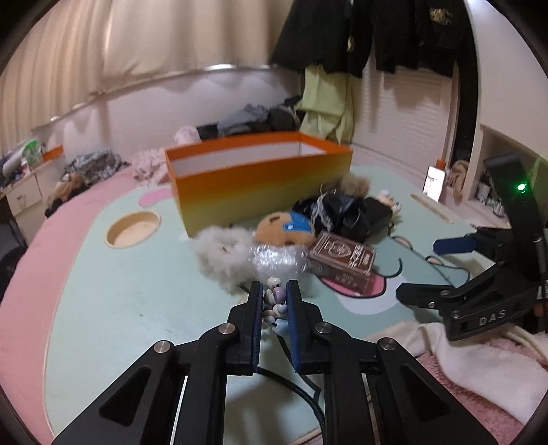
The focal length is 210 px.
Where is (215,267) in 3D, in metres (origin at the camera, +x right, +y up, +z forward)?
(-0.042, -0.026, 0.149)

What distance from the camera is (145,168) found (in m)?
0.866

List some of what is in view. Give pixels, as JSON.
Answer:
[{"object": "bead bracelet", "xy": [276, 302]}]

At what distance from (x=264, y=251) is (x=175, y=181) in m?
0.102

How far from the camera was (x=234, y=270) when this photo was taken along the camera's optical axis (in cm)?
14.5

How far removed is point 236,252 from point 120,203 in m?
0.250

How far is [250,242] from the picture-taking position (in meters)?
0.165

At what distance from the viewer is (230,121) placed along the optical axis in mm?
1054

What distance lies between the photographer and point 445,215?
0.889ft

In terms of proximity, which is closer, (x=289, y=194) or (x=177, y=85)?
(x=289, y=194)

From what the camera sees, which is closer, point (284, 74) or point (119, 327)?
point (119, 327)

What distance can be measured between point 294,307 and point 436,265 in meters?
0.192

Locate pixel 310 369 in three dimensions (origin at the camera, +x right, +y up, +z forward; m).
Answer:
(0.013, -0.048, 0.063)

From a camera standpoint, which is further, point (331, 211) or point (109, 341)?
point (331, 211)

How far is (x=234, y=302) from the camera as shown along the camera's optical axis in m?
0.148

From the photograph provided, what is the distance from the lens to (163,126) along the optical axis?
44.37 inches

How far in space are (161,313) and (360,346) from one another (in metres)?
0.135

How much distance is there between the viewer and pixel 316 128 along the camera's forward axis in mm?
1080
